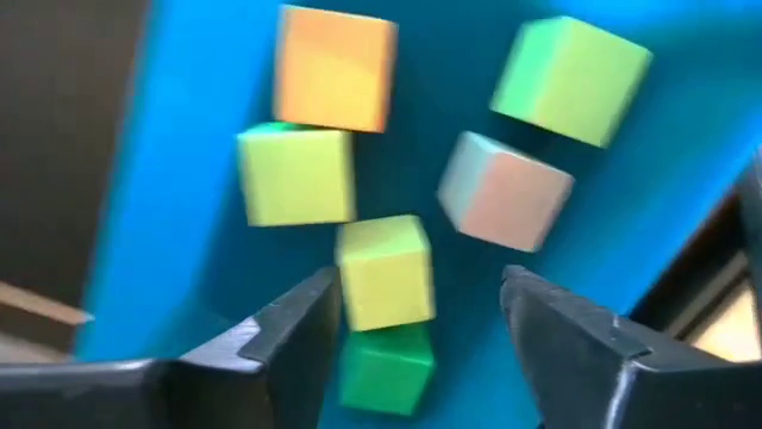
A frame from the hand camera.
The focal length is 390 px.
How far should the hand move laterally to line up with the orange block at pixel x=335, y=60 in centimetres?

2.4 centimeters to the left

What is the up/down distance the TCP must travel in the tool frame to align with the orange block at pixel x=335, y=60 in centimetres?

5.8 centimeters up

In your own frame, how far and which ways do you need to move to touch the yellow cube at pixel x=382, y=248 in centimetres?

1.2 centimeters to the left, then 0.5 centimeters up, then 1.1 centimeters forward

Along the approach direction, how far must the gripper still advance to reach the orange block at pixel x=335, y=60 in centimetres?

1.0 centimeters

